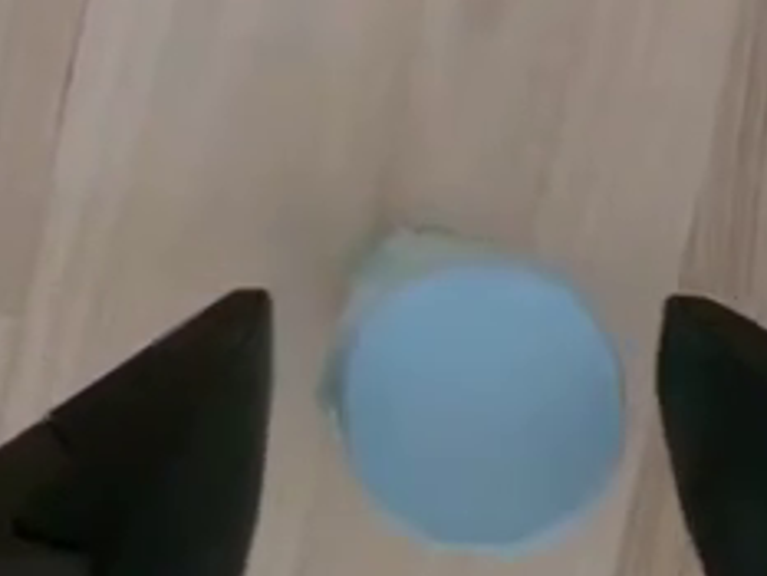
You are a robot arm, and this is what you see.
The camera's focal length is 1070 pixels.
range to the upright bluish bottle: 10 cm
the upright bluish bottle est. width: 3 cm
